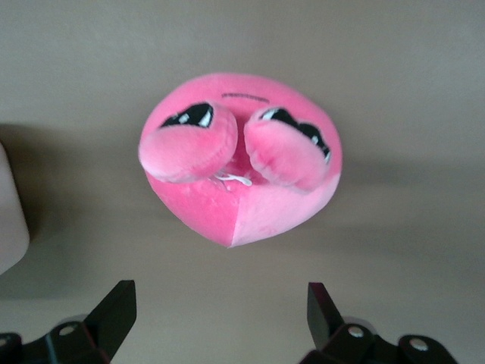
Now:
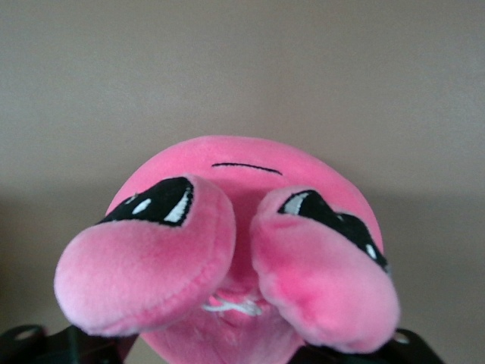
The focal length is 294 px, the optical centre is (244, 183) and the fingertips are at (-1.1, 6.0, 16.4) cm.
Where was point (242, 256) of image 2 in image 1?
[241, 150]
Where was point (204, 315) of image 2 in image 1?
[217, 189]
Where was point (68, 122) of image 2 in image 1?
[99, 58]
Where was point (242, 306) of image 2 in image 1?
[241, 178]
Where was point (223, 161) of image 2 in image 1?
[229, 92]
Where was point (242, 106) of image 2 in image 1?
[242, 46]
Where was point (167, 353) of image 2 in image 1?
[193, 217]
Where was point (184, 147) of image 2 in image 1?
[200, 81]
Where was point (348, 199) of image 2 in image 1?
[315, 118]
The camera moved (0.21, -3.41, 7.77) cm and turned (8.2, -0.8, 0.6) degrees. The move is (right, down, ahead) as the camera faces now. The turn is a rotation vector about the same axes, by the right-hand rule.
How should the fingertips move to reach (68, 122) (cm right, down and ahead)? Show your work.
Match in image 1: (99, 58)
Lens distortion: small
With the camera's turn undone = (99, 58) rotated by (-8.2, 0.8, -0.6) degrees = (110, 107)
Parallax in x = 110 - 68 = 42 px
Pixels from centre = 110 - 244 = -134 px
Depth = (focal length * move right - pixels from centre * move ahead) / parallax = (294 * 0.21 - (-134) * 7.77) / 42 = (61.74 - (-1041.18)) / 42 = 1102.92 / 42 = 26.3 cm
Right of the camera = (x - centre x) * depth / focal length = (68 - 244) * 26.3 / 294 = -15.7 cm
Down from the camera = (y - centre y) * depth / focal length = (122 - 183) * 26.3 / 294 = -5.5 cm
Offset = (right, down, depth) - fingertips = (-15.7, -5.5, 26.3) - (-1.1, 6.0, 16.4) = (-14.6, -11.5, 9.9) cm
If I closed now, would that point be between the fingertips? no
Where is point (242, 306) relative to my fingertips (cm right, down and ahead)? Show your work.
Match in image 1: (241, 178)
Lens distortion: small
With the camera's turn undone = (241, 178) rotated by (-8.2, 0.8, -0.6) degrees = (245, 220)
Parallax in y = 220 - 306 = -86 px
Pixels from centre = 220 - 183 = 37 px
Depth = (focal length * move down - pixels from centre * move ahead) / parallax = (294 * (-3.41) - 37 * 7.77) / (-86) = (-1002.54 - 287.49) / (-86) = -1290.03 / (-86) = 15.0 cm
Right of the camera = (x - centre x) * depth / focal length = (242 - 244) * 15.0 / 294 = -0.1 cm
Down from the camera = (y - centre y) * depth / focal length = (306 - 183) * 15.0 / 294 = 6.3 cm
Offset = (right, down, depth) - fingertips = (-0.1, 6.3, 15.0) - (-1.1, 6.0, 16.4) = (1.0, 0.3, -1.4) cm
If I closed now, would that point be between the fingertips? yes
